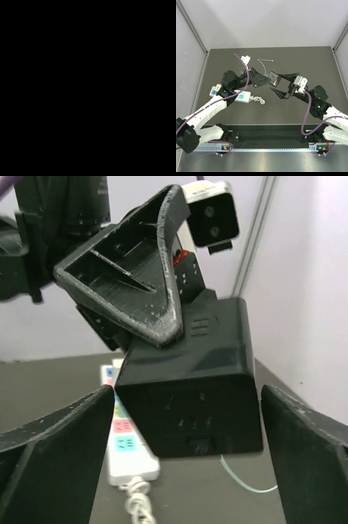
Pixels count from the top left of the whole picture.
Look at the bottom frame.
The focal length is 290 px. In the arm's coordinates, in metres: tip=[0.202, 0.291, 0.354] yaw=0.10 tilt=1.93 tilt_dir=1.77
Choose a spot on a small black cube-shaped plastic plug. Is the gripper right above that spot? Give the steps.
Small black cube-shaped plastic plug: pixel (195, 386)
Going straight down, the gripper lands at: (187, 390)
Error right in the image ≈ -0.003 m
Error up in the image ≈ -0.030 m
Image right, in the arm's axes = (cos(yaw), sin(yaw)) = (cos(0.10), sin(0.10)) = (0.995, 0.100)
Image up, in the arm's axes = (-sin(yaw), cos(yaw)) = (-0.100, 0.995)
Move = error right · image right + error up · image up = -0.003 · (0.995, 0.100) + (-0.030) · (-0.100, 0.995) = (0.000, -0.030) m
Goal = tip + move = (0.202, 0.291) + (0.000, -0.030) = (0.202, 0.261) m
Length of the move = √(0.000² + (-0.030)²) = 0.030 m
Lined up (within 0.02 m)? 0.030 ≥ 0.02, so no
